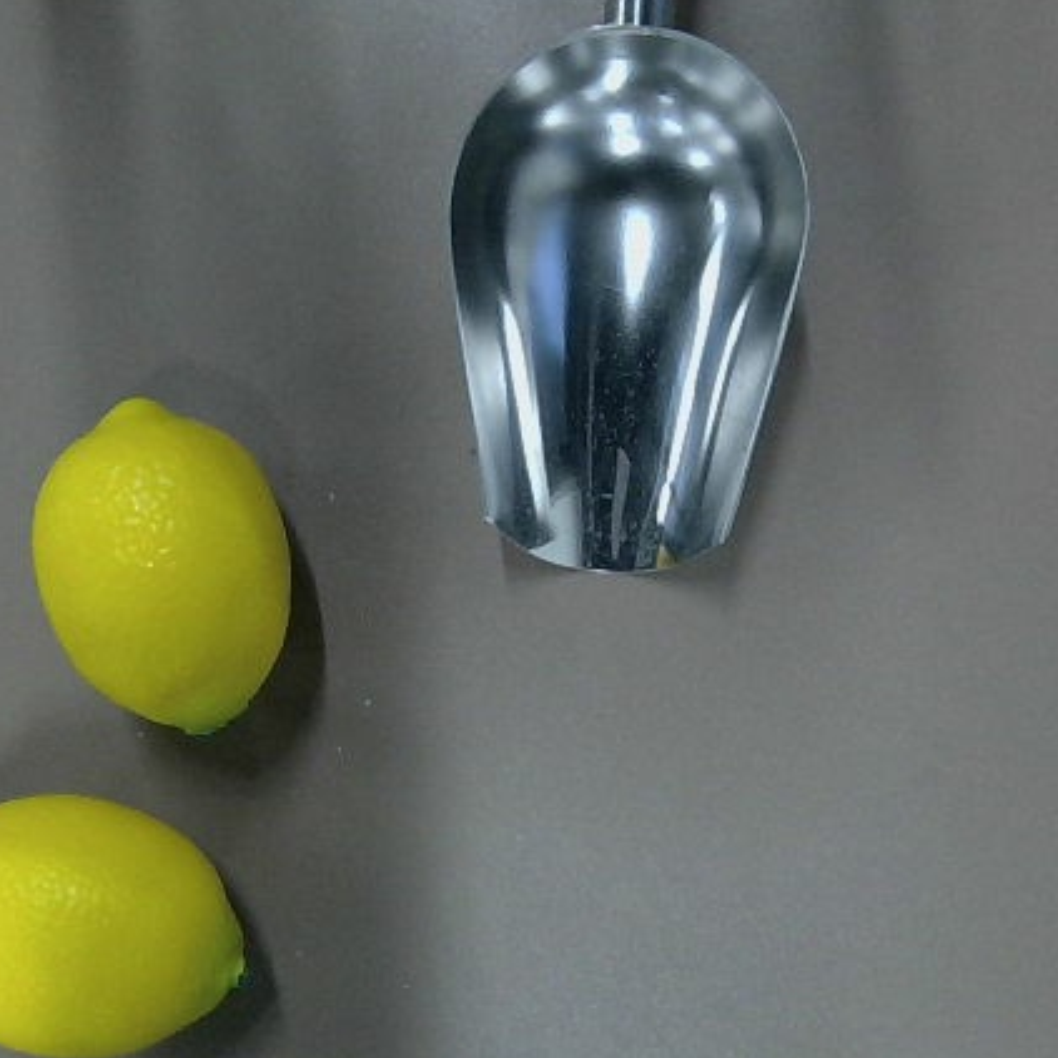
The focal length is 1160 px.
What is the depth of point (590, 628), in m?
0.357
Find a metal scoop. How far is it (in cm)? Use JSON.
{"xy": [630, 181], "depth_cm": 31.5}
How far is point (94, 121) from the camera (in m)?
0.361
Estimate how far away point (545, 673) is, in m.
0.358
